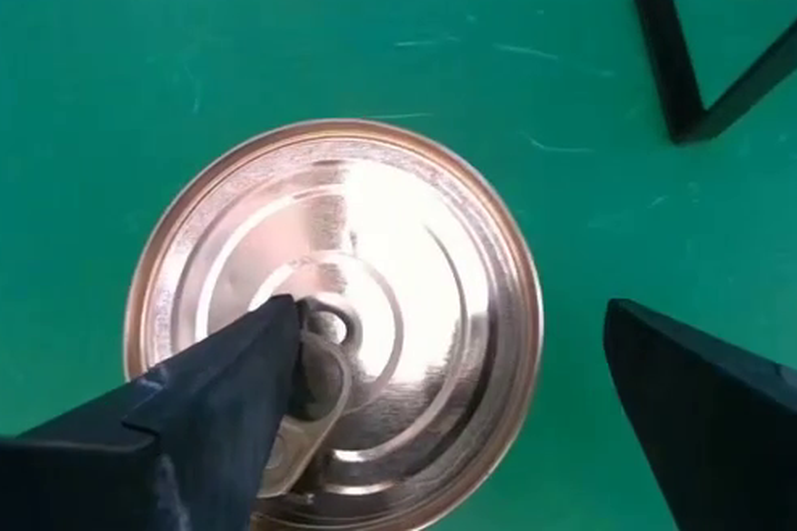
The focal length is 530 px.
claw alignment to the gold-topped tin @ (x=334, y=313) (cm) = left by 3, up by 0
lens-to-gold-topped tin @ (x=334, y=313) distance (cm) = 11
